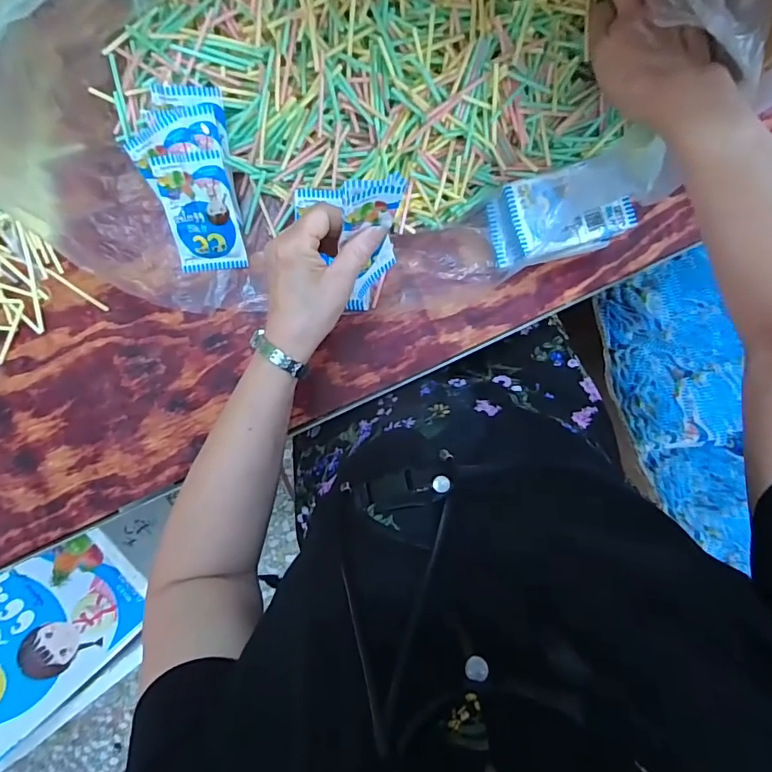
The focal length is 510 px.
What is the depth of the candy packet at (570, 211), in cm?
46.3
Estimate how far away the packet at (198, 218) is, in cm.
47.4
